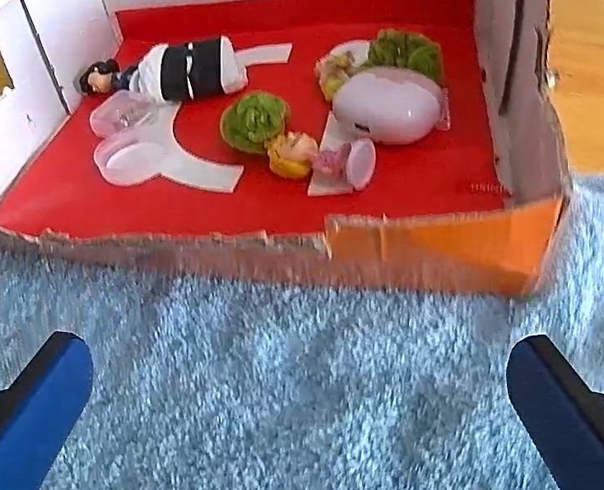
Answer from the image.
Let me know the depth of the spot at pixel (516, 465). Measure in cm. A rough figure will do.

Estimated at 14 cm.

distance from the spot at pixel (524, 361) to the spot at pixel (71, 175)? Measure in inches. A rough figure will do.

Just about 10 in.

